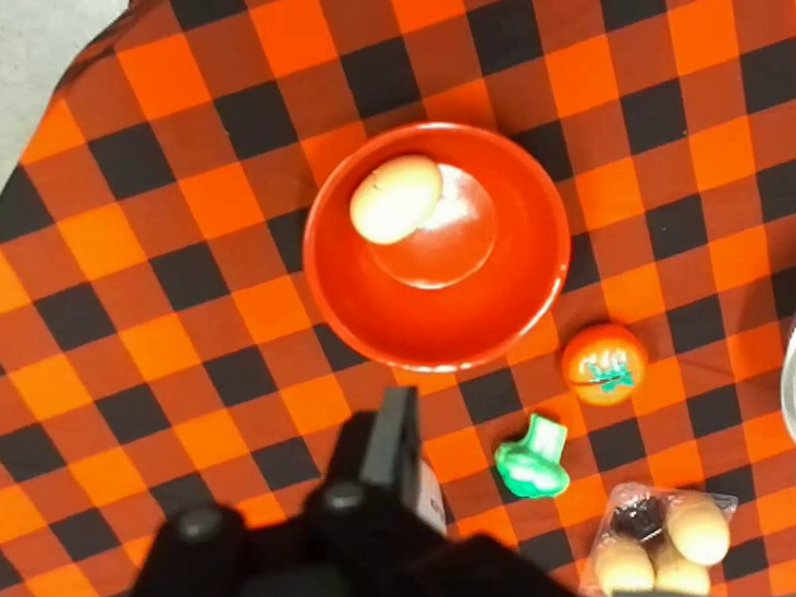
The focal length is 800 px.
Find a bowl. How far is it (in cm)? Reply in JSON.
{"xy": [440, 315], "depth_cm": 55.5}
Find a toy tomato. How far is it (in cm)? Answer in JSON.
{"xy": [603, 364], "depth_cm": 55.8}
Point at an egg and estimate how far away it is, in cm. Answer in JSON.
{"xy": [396, 199], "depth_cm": 49.1}
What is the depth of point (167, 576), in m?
0.10
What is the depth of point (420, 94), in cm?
50.5
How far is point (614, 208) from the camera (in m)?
0.55
